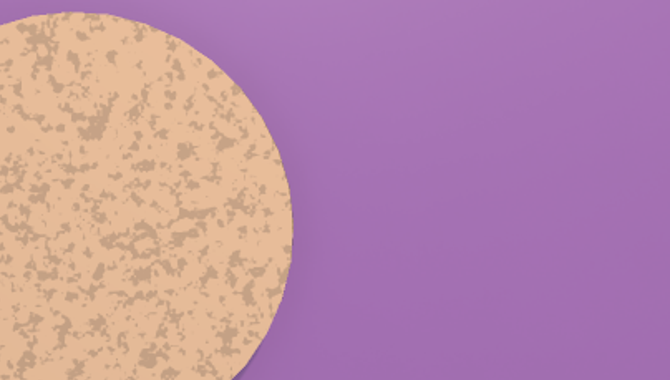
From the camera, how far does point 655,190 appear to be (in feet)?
0.731

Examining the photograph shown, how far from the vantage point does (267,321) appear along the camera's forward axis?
0.219 metres

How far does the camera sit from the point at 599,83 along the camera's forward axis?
22.2 cm

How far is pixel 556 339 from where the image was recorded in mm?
224

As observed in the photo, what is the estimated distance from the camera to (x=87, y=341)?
21.9 cm

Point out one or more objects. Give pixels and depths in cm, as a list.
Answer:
- coaster (77, 228): 21.8 cm

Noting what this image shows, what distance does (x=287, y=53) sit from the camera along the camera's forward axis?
8.71 inches

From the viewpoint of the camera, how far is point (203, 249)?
0.218 m
